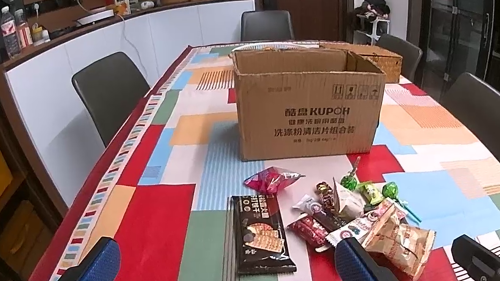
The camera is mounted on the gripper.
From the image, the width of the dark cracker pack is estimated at 6 centimeters.
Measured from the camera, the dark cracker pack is 30 centimeters away.
